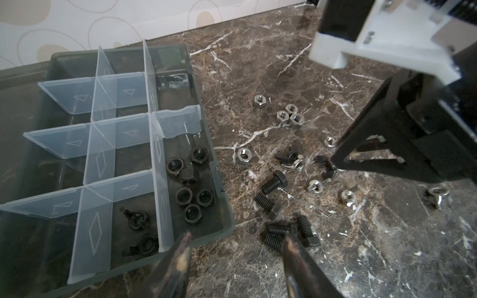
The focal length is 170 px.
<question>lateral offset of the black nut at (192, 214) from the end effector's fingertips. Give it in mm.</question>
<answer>left: 53 millimetres</answer>
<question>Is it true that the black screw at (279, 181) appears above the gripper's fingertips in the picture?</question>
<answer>yes</answer>
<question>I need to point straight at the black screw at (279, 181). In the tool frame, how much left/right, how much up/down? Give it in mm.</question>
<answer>right: 57 millimetres, then down: 51 millimetres</answer>
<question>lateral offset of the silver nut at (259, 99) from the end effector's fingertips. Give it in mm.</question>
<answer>right: 42 millimetres</answer>
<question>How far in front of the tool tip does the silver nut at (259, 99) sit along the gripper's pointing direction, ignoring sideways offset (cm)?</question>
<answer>approximately 25.5 centimetres</answer>
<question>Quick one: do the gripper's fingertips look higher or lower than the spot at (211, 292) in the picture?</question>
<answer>higher</answer>
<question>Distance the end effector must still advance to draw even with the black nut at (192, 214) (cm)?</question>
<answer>approximately 8.4 centimetres</answer>
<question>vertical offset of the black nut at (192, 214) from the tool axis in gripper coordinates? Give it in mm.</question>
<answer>down: 71 millimetres</answer>
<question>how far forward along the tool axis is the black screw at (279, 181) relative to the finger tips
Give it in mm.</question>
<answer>approximately 119 millimetres</answer>
